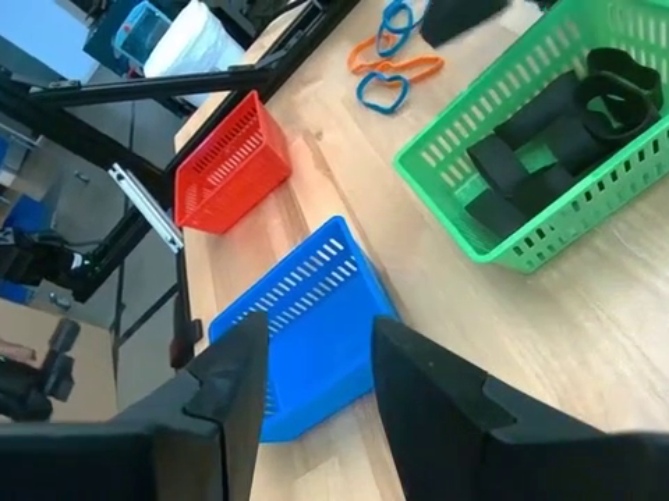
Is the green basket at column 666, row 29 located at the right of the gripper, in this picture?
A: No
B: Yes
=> B
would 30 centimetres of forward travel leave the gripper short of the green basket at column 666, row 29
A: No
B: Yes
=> A
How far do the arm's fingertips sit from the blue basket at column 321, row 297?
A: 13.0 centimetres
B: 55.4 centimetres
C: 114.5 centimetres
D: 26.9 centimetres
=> D
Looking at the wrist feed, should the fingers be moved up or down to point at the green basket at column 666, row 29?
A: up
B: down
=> A
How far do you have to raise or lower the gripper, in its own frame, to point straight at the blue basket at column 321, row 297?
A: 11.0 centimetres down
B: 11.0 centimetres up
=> A
